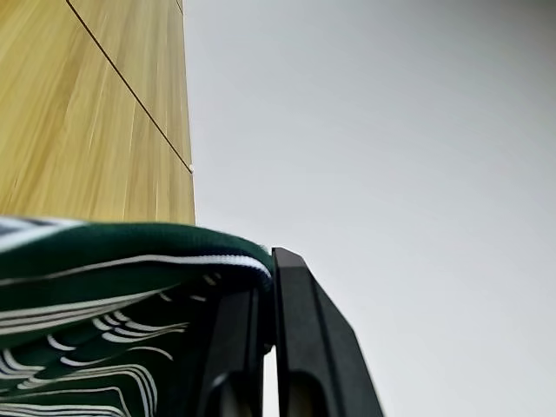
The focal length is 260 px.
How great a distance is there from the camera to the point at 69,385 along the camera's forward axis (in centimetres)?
14.0

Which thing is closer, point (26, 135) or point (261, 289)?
point (261, 289)

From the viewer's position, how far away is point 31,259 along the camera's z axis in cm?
7.4

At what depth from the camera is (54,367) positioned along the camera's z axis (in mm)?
123

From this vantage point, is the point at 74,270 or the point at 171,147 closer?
the point at 74,270

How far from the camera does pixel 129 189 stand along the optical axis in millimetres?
638

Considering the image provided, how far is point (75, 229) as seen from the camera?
2.96 inches

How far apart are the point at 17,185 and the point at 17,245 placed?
0.458m

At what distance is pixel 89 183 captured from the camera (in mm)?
530

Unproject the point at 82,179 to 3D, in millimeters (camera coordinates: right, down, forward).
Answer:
(-381, -86, 516)

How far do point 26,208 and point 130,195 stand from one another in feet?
0.817

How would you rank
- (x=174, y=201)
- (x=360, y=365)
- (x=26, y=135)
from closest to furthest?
(x=360, y=365)
(x=26, y=135)
(x=174, y=201)

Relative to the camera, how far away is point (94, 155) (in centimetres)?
56.4

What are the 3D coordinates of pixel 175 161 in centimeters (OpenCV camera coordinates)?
(-34.4, -21.2, 89.7)

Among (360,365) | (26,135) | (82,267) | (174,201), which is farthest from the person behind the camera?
(174,201)

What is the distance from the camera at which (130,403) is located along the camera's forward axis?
0.511 ft

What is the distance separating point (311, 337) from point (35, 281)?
81 mm

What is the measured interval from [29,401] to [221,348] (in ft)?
0.618

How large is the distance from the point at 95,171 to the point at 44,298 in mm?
580

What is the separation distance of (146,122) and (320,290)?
88.5 centimetres

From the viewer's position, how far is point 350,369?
55 millimetres

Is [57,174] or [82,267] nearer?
[82,267]

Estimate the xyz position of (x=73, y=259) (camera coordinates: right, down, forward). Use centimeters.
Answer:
(-5.8, 1.0, 7.6)
